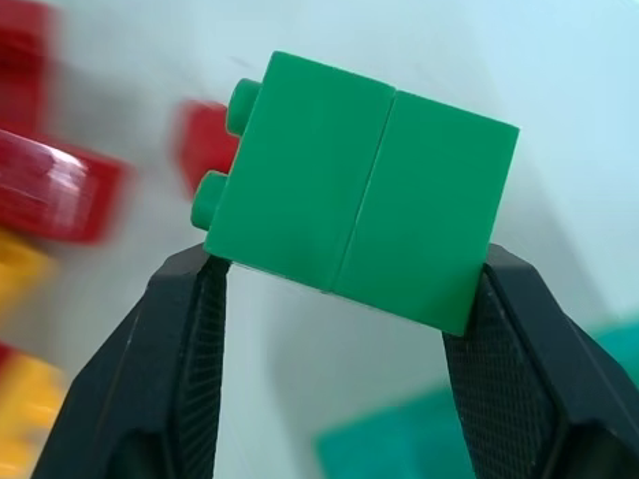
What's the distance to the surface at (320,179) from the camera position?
~81 mm.

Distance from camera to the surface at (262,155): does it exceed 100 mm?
No.

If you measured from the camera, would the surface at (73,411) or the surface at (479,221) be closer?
The surface at (73,411).

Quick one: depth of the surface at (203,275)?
~79 mm.

